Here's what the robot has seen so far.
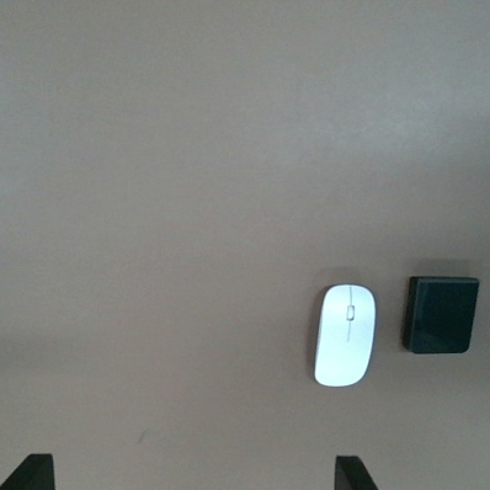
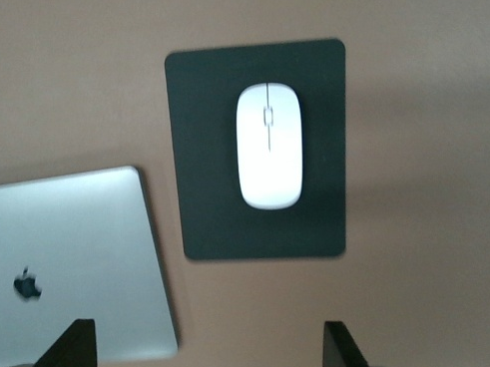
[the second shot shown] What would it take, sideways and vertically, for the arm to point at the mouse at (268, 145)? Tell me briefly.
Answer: 0.042 m right and 0.089 m up, roughly.
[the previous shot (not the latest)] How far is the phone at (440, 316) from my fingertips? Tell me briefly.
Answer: I estimate 0.432 m.
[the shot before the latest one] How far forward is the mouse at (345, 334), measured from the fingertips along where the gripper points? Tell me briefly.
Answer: Looks like 0.330 m.
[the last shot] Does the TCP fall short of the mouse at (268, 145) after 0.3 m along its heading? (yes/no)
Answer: no
